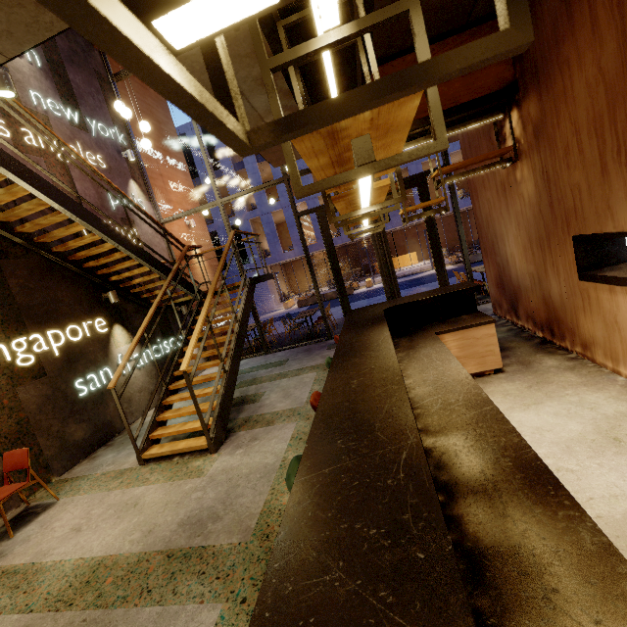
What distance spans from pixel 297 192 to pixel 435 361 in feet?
9.39

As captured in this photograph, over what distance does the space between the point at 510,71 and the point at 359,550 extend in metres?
5.62

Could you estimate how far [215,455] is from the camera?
173 inches

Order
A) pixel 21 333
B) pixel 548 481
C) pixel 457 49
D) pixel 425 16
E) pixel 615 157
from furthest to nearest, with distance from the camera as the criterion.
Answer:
pixel 21 333
pixel 425 16
pixel 615 157
pixel 548 481
pixel 457 49

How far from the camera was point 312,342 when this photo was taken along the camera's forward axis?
9.16m

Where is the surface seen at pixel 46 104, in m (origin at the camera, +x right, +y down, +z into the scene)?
(-5.57, -4.36, 6.54)

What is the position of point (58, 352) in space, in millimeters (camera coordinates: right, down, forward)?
(-4512, 684, 5543)

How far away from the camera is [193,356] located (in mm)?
5945

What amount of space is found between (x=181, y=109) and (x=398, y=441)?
157 centimetres

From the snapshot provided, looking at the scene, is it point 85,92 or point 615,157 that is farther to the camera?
point 85,92

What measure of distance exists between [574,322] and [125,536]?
594 cm

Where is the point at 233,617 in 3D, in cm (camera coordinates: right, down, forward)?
(-55, 208, 214)

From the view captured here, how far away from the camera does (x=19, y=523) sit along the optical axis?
4.06 m

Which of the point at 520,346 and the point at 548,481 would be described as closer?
the point at 548,481

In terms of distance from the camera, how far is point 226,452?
438cm

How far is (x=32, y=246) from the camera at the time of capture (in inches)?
212

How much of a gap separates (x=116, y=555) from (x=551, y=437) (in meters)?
4.30

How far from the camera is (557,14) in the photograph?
318 centimetres

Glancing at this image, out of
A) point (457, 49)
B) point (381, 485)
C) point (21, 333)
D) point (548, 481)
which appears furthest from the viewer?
point (21, 333)

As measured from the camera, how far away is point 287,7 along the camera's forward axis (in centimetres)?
181

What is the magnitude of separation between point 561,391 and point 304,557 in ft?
12.6

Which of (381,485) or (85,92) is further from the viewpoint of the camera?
(85,92)

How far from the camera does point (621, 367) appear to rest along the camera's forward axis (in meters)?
3.53
